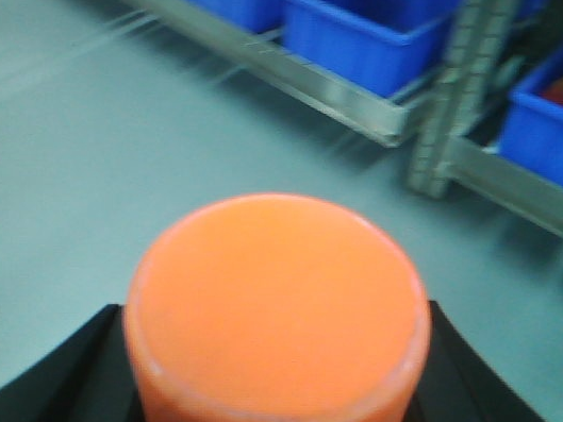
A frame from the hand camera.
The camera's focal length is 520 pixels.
what depth is the point at (x=412, y=169) at
I need it in meters.

About 1.5 m from the camera.

How far is the point at (x=380, y=182) from where the picture was taken? I need it in meters.

The point at (x=380, y=182) sits about 1.5 m away.

How much distance lies between the point at (x=515, y=157) and the orange cylinder at (x=277, y=307), point to point? I need it in meters.

I'd say 1.2 m.

Distance of the orange cylinder at (x=277, y=307) from the lens? I need it in meters.

Maybe 0.1 m.

How much farther into the scene does the point at (x=226, y=94) lie than the point at (x=271, y=4)? I need it in meters.

Depth difference is 0.4 m.

